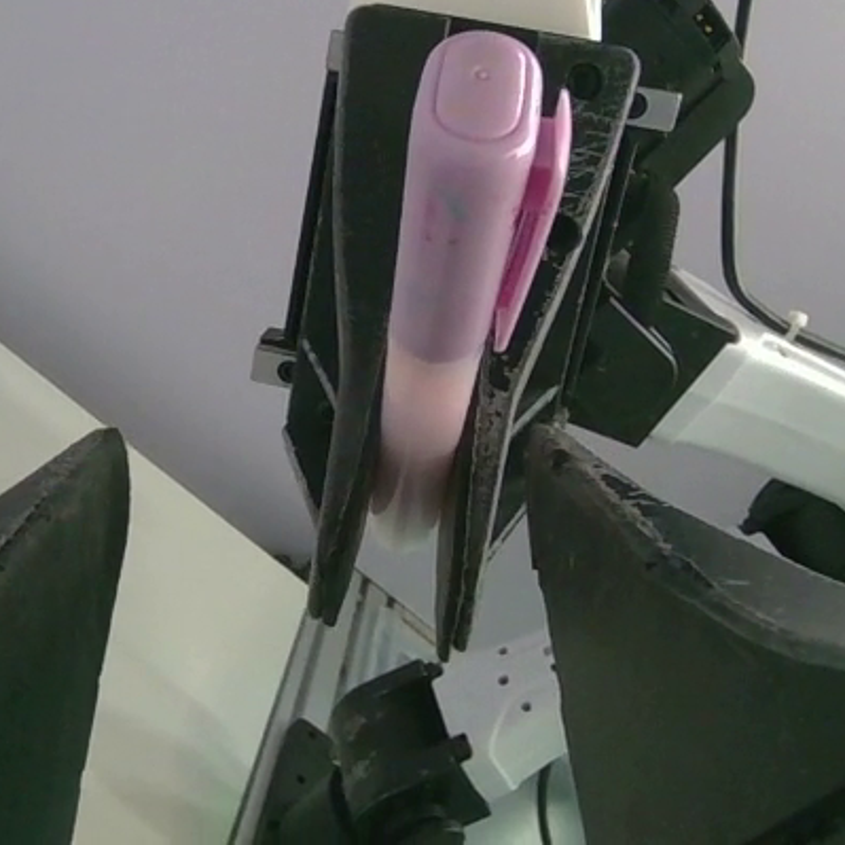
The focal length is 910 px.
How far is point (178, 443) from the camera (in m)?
0.813
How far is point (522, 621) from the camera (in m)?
0.813
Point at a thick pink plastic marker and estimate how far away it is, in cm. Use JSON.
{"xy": [486, 155], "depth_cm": 9.9}
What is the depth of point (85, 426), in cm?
73.8
